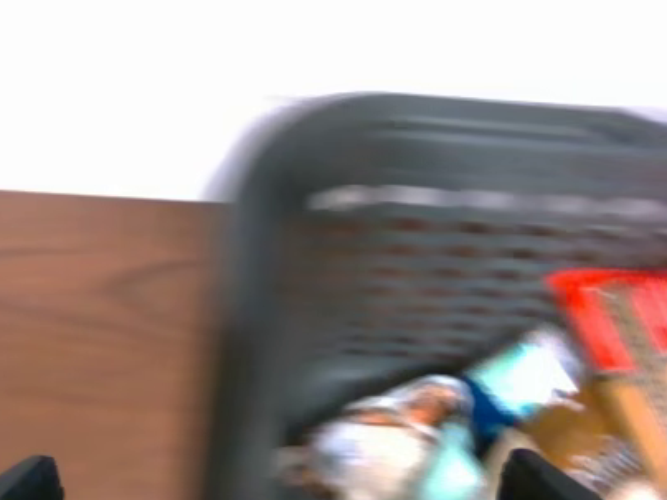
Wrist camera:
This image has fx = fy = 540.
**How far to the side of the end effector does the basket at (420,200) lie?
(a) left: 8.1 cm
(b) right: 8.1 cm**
b

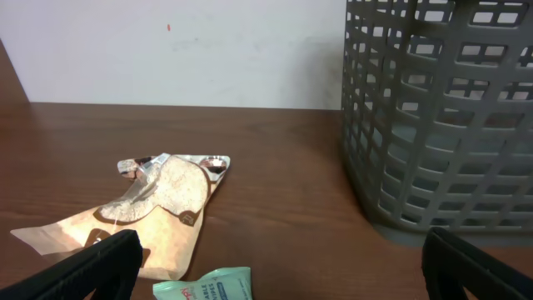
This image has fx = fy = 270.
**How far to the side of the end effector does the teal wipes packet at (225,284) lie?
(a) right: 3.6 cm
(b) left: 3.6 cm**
b

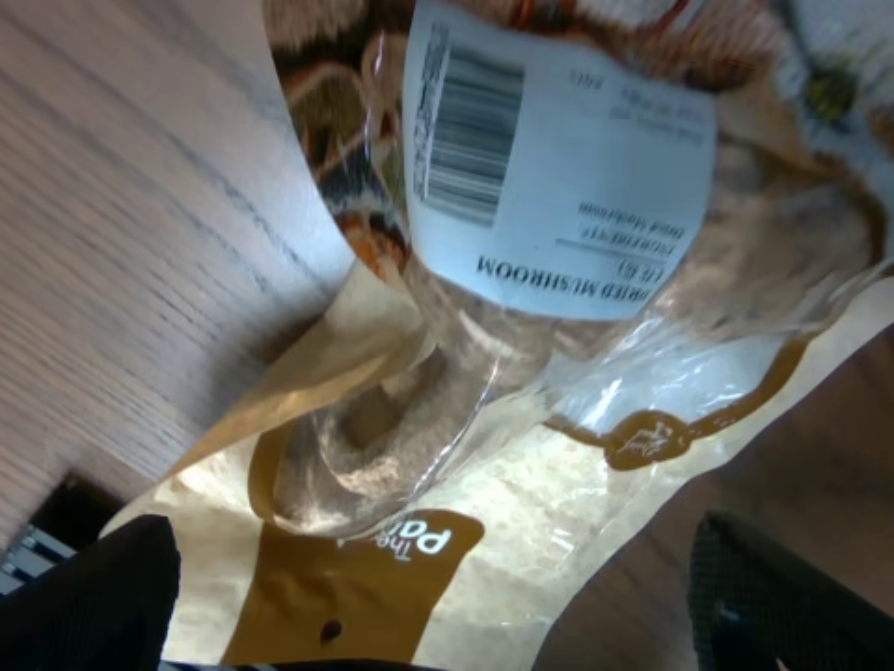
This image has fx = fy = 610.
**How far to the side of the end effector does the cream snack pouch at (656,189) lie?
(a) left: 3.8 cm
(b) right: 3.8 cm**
b

